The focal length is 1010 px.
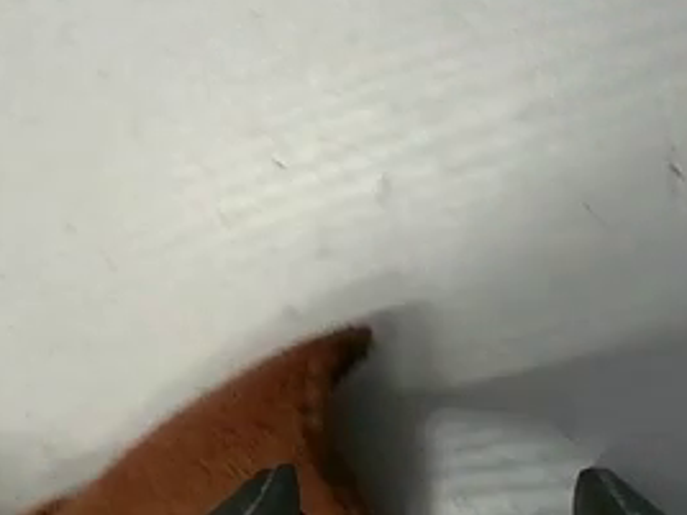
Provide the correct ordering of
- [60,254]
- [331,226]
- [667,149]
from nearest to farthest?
[667,149], [331,226], [60,254]

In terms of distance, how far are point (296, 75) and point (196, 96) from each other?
0.064 feet

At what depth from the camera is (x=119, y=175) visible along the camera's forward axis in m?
0.180

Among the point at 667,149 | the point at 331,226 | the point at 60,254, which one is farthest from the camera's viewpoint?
the point at 60,254

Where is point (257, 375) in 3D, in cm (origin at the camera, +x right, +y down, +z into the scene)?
(-1.4, 1.9, 16.3)

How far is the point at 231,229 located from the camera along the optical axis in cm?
16.9

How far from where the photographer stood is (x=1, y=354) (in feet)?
0.689

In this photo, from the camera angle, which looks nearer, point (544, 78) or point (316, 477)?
point (544, 78)

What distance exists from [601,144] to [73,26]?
0.304 ft

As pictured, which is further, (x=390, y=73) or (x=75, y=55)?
(x=75, y=55)

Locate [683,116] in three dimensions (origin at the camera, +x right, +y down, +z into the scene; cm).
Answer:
(4.3, -1.8, 12.6)

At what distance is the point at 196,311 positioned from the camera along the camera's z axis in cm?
17.8

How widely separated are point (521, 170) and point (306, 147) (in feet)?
0.116

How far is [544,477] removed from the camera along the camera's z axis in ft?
0.489

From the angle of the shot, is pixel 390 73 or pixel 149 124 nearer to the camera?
pixel 390 73

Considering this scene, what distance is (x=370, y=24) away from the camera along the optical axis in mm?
147

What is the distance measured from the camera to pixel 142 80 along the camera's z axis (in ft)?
0.564

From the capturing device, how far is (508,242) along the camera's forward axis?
0.143m

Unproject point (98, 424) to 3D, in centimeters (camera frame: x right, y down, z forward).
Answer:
(-4.7, 3.3, 20.0)

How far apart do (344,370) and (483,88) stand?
0.158 ft

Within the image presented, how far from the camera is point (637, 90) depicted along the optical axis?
129 mm

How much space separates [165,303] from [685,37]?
100mm
